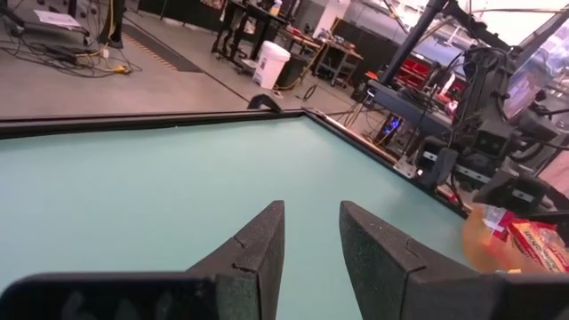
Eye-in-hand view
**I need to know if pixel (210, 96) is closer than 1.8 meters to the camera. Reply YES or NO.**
NO

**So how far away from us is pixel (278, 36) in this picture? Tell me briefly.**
It's 4.85 meters away.

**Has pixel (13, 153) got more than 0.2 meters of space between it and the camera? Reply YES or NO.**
YES

